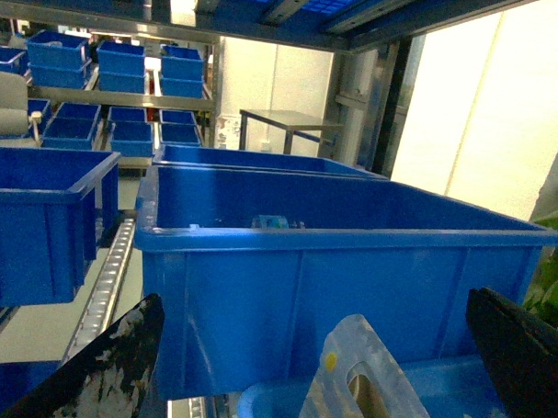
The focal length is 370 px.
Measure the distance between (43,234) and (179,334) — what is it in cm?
30.8

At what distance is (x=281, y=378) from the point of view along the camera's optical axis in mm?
355

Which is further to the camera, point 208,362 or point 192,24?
point 192,24

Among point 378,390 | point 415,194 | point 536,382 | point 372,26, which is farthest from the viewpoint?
point 372,26

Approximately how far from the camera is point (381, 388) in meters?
0.196

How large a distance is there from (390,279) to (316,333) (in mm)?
89

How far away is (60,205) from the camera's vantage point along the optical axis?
1.629 ft

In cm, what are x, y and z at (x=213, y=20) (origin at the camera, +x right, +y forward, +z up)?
(-14.0, 80.1, 40.3)

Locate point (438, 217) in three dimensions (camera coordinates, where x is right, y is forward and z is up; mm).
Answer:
(267, 616, -14)

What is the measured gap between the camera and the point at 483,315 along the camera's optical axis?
0.095 m

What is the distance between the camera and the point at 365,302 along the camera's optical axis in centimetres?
35.9

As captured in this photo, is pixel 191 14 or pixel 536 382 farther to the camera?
pixel 191 14

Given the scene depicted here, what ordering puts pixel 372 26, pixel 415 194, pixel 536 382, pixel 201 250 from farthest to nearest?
pixel 372 26 > pixel 415 194 > pixel 201 250 > pixel 536 382

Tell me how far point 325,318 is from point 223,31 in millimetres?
698

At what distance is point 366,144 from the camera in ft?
2.982

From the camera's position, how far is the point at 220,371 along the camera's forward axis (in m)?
0.338

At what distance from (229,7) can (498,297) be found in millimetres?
855

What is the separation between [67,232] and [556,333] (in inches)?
22.16

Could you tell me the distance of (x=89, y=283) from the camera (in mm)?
650

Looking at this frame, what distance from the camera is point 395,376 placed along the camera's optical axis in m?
0.194

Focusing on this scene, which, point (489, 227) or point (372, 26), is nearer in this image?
point (489, 227)

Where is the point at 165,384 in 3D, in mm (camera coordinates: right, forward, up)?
(-103, 328, -158)

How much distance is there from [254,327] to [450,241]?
0.209m
